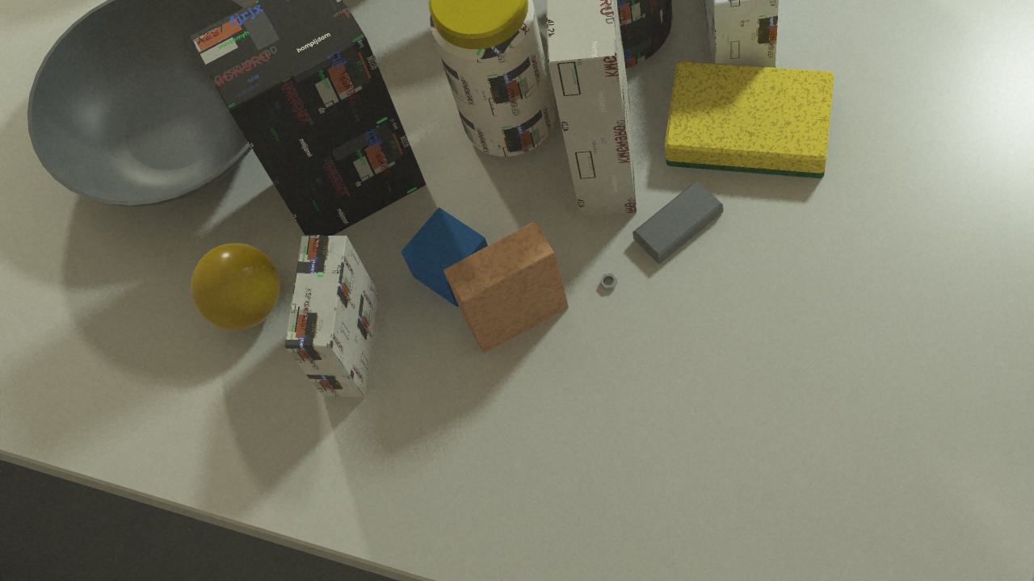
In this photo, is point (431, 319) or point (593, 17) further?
point (431, 319)

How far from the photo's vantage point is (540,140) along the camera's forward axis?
3.127 feet

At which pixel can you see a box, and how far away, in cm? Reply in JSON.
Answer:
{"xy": [312, 109], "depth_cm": 83.3}

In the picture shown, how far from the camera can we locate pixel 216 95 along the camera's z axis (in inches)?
39.87

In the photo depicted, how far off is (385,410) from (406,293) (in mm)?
82

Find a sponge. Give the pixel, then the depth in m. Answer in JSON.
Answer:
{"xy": [750, 119], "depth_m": 0.919}

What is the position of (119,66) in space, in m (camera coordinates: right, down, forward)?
(-0.286, -0.162, 1.021)

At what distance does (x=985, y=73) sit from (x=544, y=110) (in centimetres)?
29.4

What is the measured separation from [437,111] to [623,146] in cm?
18.3

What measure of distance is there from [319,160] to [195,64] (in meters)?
0.201

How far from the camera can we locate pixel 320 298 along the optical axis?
840 mm

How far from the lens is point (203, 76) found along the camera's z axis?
40.17 inches

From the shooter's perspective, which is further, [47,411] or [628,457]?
[47,411]

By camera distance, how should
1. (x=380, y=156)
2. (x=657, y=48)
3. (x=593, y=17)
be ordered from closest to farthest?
(x=593, y=17), (x=380, y=156), (x=657, y=48)

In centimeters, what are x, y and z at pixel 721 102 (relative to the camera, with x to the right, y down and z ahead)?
(13.4, -12.3, 92.7)

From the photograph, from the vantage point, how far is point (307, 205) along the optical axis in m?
0.912

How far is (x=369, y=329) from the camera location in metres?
0.912

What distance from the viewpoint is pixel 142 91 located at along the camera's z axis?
1.023 meters

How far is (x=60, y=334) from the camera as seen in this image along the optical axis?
0.954 meters
